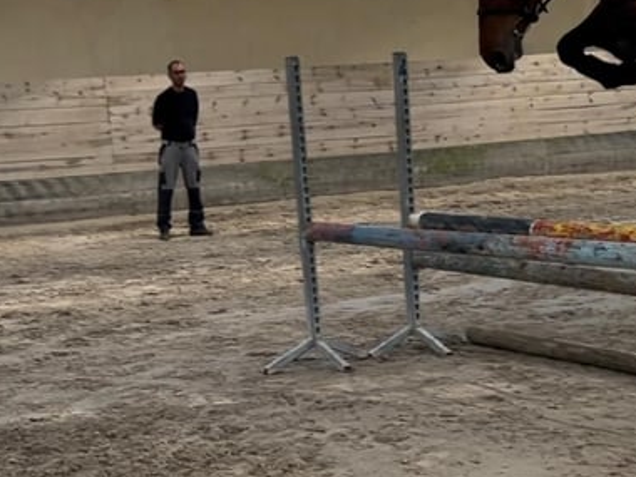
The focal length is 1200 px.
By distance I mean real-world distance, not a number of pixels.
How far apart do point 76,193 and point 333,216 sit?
286 cm

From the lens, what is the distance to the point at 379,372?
5.07m

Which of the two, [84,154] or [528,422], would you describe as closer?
[528,422]

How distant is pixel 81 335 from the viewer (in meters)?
6.35

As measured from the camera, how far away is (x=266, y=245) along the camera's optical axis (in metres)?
9.68

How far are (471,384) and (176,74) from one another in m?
6.57

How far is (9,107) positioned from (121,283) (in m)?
4.59

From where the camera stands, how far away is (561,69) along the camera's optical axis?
47.9 feet

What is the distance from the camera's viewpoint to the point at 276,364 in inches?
203

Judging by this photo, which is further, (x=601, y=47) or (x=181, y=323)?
(x=181, y=323)

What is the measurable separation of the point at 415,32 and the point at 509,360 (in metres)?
10.9

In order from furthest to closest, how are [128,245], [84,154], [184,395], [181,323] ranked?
1. [84,154]
2. [128,245]
3. [181,323]
4. [184,395]

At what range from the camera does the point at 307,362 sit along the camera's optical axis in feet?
17.6

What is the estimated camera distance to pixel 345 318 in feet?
20.8

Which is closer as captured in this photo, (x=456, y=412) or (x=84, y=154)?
(x=456, y=412)

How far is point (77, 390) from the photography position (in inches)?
200

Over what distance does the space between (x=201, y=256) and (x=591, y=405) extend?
531 cm

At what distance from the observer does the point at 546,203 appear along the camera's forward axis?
37.3 feet

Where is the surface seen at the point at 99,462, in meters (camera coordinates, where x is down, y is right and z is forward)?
(0.74, -0.71, 3.95)

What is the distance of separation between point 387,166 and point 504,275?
29.7 ft

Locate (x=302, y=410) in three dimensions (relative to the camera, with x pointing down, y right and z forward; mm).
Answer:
(648, -59, 4504)

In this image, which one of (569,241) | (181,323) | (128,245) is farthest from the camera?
(128,245)

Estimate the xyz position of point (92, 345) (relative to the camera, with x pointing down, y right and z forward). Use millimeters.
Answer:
(538, -1129, 6060)
